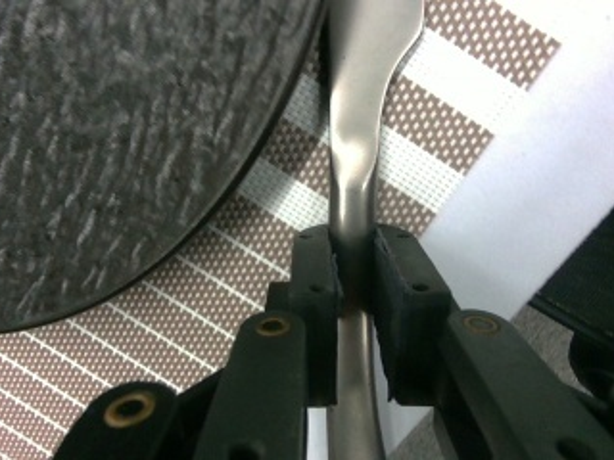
Question: What distance separates pixel (588, 303) from the camera, in mm? Format: JSON
Answer: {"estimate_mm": 251}

Question: How far does the camera sit from pixel (394, 96), in mm? Format: JSON
Answer: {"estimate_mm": 90}

Question: Is it pixel (371, 94) or pixel (511, 278) that's farther from the camera? Format: JSON
Answer: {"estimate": "pixel (511, 278)"}

Question: 200 millimeters: is pixel (31, 173) farther than that from the camera? Format: JSON
Answer: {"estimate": false}

Question: Estimate the camera's range to pixel (388, 117). (in mm) Format: JSON
Answer: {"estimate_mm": 91}

